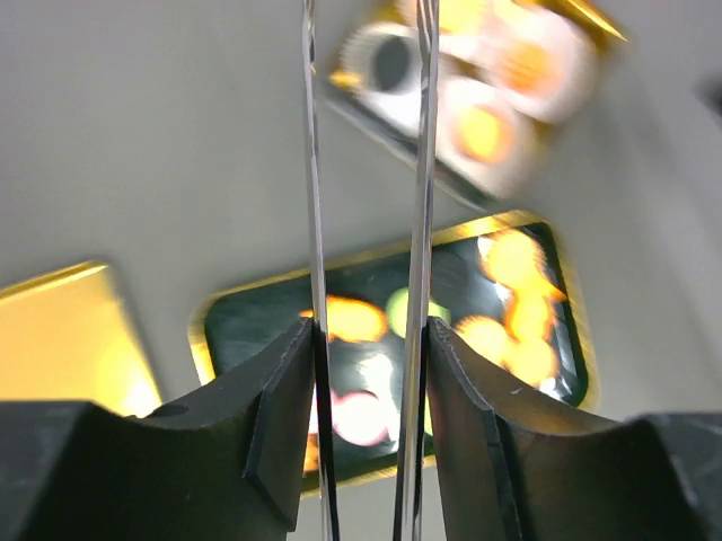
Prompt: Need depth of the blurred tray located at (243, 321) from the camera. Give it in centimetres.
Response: The camera is 37.8 cm from the blurred tray located at (243, 321).

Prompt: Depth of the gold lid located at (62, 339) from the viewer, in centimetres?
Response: Around 37.0 cm.

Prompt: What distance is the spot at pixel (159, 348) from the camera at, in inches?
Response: I'd estimate 14.9 in.

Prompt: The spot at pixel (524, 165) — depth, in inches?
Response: 15.2 in from the camera.

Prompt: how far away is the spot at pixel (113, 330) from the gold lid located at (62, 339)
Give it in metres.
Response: About 0.043 m, straight-line.

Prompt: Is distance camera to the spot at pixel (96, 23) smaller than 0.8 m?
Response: Yes.

